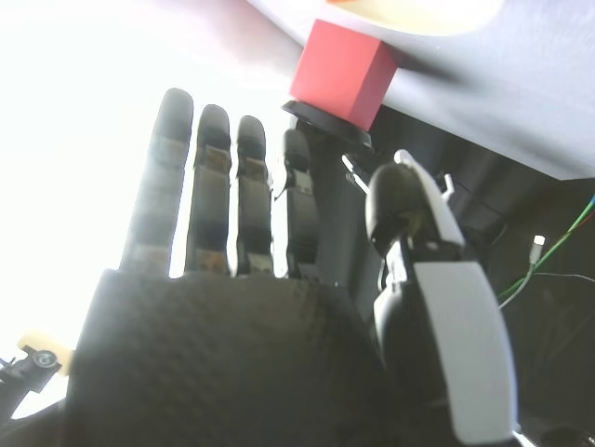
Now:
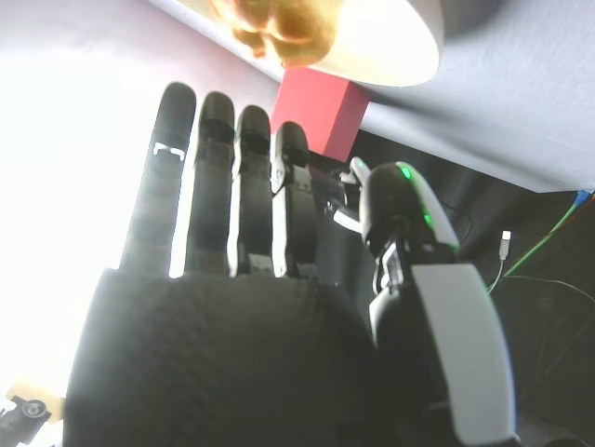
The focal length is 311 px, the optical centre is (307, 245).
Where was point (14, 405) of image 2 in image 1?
[25, 354]
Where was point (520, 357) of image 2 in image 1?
[525, 346]
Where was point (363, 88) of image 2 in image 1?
[394, 49]
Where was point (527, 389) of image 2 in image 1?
[529, 378]
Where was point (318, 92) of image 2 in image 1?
[345, 53]
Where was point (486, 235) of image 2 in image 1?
[503, 220]
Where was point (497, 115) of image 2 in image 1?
[540, 82]
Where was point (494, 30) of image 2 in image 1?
out of view
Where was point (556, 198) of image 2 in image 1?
[578, 187]
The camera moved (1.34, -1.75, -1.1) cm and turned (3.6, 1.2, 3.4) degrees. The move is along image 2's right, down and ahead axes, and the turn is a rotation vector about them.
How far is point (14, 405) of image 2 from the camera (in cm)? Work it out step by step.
Match in image 1: (25, 354)
Lens distortion: too large to triangulate
Depth ≈ 34.5 cm
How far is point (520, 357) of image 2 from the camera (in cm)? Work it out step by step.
Match in image 1: (525, 346)
Lens distortion: small
Without the rotation = (525, 346) rotated by (-3.6, -1.2, -3.4) degrees = (526, 353)
Parallax in x = 526 - 520 = 6 px, too small to triangulate
Depth ≈ 102.4 cm
